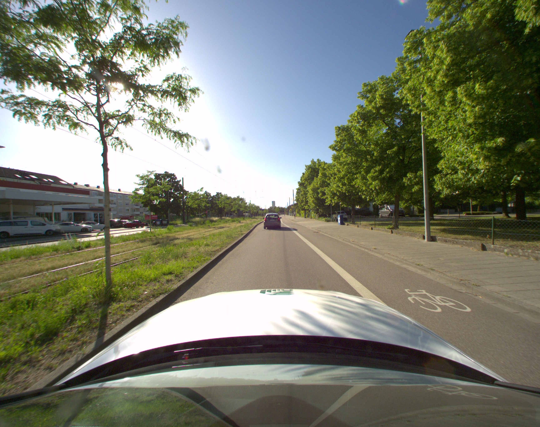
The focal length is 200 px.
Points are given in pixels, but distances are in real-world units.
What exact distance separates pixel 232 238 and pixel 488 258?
985 cm

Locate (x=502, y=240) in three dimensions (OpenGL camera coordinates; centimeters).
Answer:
(743, -92, -657)

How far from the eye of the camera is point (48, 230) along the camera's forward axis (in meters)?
24.1

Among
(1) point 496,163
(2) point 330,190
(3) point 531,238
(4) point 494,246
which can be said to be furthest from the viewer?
(2) point 330,190

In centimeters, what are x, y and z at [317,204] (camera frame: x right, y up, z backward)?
(628, 118, -2903)

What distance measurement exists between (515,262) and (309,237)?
8151 millimetres

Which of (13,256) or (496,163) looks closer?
(496,163)

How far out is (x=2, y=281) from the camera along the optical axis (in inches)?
194

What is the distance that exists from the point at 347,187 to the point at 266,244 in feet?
24.2

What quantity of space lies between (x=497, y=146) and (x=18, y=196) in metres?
37.0

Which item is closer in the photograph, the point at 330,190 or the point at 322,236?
the point at 322,236

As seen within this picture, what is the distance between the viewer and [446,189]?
7654 millimetres

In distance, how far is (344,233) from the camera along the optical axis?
12728 millimetres

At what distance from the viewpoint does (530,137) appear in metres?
4.40

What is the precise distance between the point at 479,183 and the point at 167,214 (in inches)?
1957

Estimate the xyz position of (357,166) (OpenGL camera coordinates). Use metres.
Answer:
(5.14, 2.80, -12.42)

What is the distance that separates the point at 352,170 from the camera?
1314cm

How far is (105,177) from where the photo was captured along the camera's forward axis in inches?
144

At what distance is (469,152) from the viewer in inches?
175

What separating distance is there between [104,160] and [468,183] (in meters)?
10.3

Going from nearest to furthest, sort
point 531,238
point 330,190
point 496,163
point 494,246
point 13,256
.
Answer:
point 496,163, point 494,246, point 531,238, point 13,256, point 330,190

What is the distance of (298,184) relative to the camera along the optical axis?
46.9 m

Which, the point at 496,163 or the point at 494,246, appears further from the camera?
the point at 494,246
